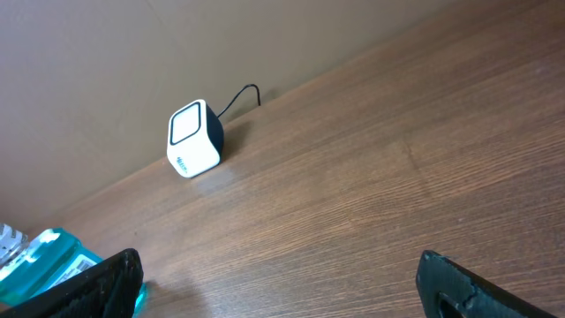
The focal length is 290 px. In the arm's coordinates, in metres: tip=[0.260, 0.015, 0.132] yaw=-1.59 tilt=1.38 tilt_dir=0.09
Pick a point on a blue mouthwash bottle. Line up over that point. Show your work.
Blue mouthwash bottle: at (41, 261)
Spot straight below the gripper: below the picture
Error right in the picture ≈ -0.288 m
Error up in the picture ≈ 0.107 m
Picture right, in the arm's axes = (cos(yaw), sin(yaw)) = (cos(-1.59), sin(-1.59)) = (-0.019, -1.000)
Picture up, in the arm's axes = (-sin(yaw), cos(yaw)) = (1.000, -0.019)
Move = error right × picture right + error up × picture up = -0.288 × (-0.019, -1.000) + 0.107 × (1.000, -0.019) = (0.112, 0.286) m
Goal = tip + move = (0.260, 0.015) + (0.112, 0.286) = (0.372, 0.301) m
Distance to move = √(0.112² + 0.286²) = 0.307 m
Already lined up (within 0.02 m)? 0.307 ≥ 0.02, so no
